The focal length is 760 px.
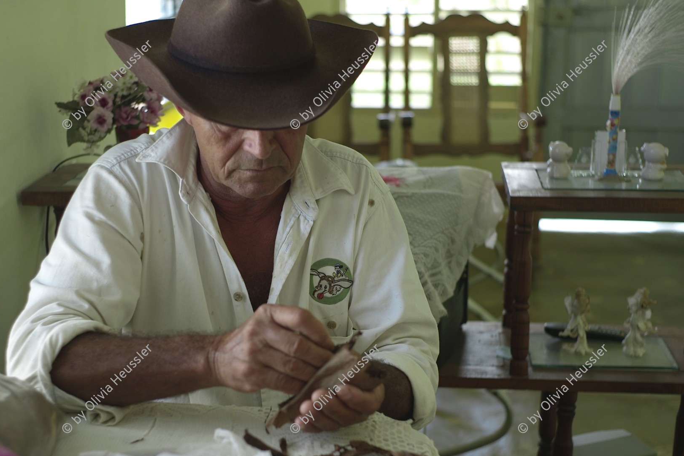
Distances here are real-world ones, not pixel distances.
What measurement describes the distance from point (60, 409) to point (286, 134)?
0.54 m

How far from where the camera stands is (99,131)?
210 cm

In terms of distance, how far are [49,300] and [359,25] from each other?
10.6 ft

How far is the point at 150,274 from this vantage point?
4.48 ft

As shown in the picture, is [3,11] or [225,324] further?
[3,11]

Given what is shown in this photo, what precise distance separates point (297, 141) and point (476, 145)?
318 centimetres

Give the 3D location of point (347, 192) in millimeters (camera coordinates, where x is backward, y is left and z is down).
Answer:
(-1428, -10, -66)

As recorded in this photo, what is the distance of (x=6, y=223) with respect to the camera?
5.99 ft

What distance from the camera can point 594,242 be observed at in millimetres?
4810

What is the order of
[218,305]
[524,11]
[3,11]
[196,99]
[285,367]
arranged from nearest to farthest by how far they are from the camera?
[285,367] < [196,99] < [218,305] < [3,11] < [524,11]

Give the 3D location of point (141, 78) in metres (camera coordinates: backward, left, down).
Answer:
(-1.23, 0.33, -0.24)

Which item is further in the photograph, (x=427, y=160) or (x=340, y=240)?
(x=427, y=160)

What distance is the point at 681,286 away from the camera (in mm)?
4067

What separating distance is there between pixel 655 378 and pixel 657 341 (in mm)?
265

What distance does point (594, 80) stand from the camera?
480 centimetres

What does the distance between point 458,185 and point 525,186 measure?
1.31 feet

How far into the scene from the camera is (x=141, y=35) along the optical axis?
136cm

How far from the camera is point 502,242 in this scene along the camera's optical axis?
484 cm

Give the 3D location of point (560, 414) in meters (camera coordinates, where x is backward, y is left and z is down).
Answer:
(-2.11, -0.61, 0.52)

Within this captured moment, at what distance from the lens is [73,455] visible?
839 millimetres

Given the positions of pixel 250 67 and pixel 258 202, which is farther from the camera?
pixel 258 202

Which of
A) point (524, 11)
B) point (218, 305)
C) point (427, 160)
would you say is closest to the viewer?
point (218, 305)

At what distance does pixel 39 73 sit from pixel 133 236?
3.11ft
